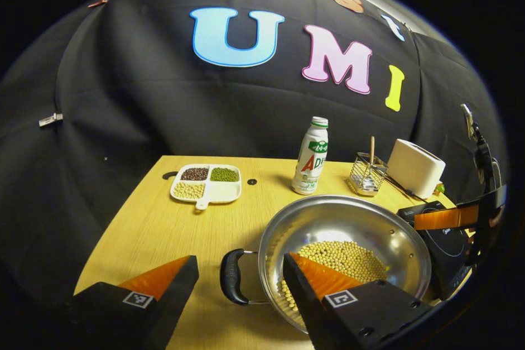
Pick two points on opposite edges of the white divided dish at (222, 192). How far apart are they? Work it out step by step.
True span ≈ 16.0 cm
Edges: (171, 187), (241, 187)
Apparent span = 241 - 171 = 70 px
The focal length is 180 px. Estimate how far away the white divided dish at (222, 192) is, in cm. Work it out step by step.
Depth = focal length × true span / apparent span = 180 × 16.0 / 70 = 41.1 cm
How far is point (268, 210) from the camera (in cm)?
36.1
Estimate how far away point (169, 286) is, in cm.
8.7
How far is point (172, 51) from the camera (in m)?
0.405
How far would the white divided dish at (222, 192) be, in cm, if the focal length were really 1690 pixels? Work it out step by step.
Depth = focal length × true span / apparent span = 1690 × 16.0 / 70 = 386.3 cm
